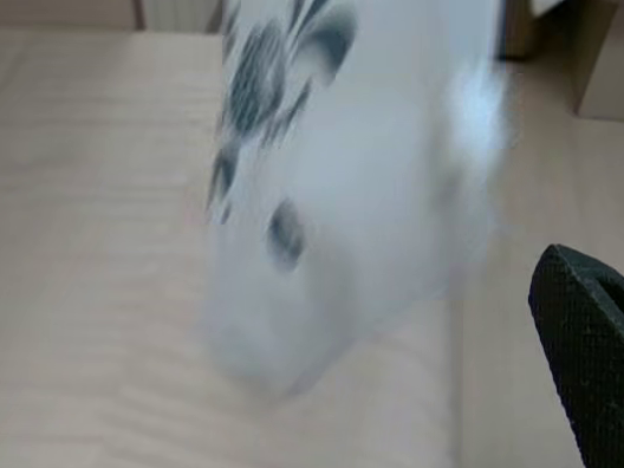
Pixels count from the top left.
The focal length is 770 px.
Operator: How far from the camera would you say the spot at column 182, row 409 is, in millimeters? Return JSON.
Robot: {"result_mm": 284}
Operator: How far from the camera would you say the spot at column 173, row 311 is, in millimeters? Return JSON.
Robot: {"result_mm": 318}
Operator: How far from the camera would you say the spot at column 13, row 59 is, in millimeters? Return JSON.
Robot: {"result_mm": 452}
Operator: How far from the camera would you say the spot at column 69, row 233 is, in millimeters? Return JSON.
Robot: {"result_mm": 350}
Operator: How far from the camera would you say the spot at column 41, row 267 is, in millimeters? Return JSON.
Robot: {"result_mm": 333}
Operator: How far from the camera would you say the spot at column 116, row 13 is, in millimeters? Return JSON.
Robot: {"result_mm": 468}
